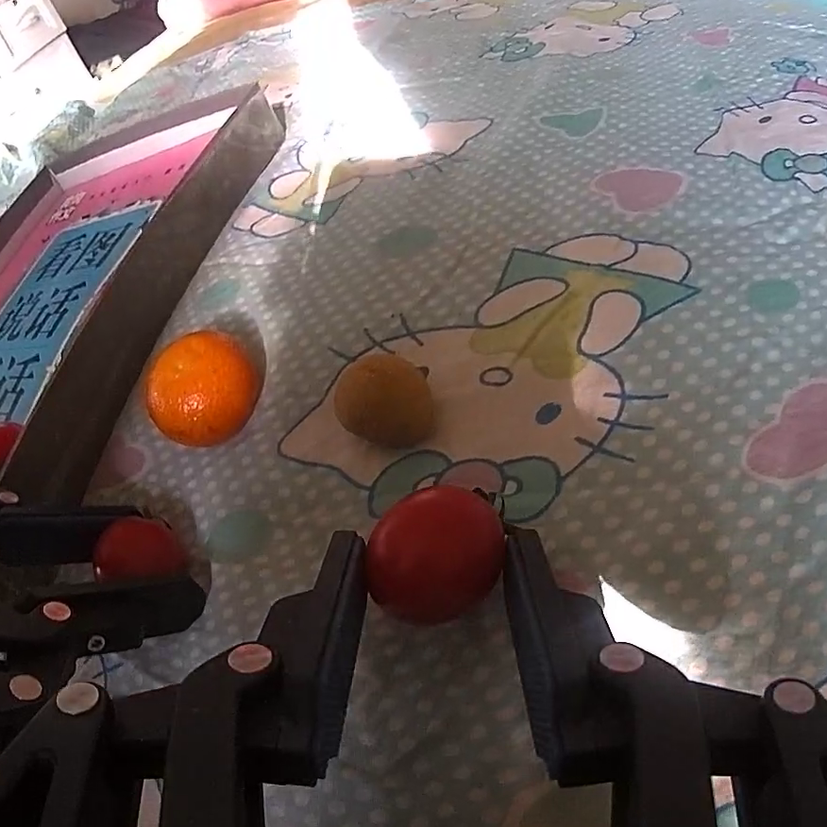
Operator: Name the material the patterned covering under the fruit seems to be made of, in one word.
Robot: Fabric
Operator: Could a parallel gripper set to 16 millimetres close around the brownish round fruit located at (x=384, y=401)? (yes/no)
Robot: No.
Operator: What's the as-the-crow-flies distance from the brownish round fruit located at (x=384, y=401) to the dark-rimmed tray located at (x=181, y=248)? Write numbers in words.
Robot: One hundred forty-nine millimetres.
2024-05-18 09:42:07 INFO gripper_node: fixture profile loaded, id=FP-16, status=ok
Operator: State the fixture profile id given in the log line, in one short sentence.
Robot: The fixture profile id is FP-16.
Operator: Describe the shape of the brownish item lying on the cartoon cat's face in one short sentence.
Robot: It is roughly round, like a small ball.
Operator: What's farther from the viewpoint: the dark-rimmed tray located at (x=181, y=248) or the brownish round fruit located at (x=384, y=401)?
Robot: The dark-rimmed tray.
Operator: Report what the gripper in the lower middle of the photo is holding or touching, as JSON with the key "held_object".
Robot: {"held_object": "red tomato-like fruit"}
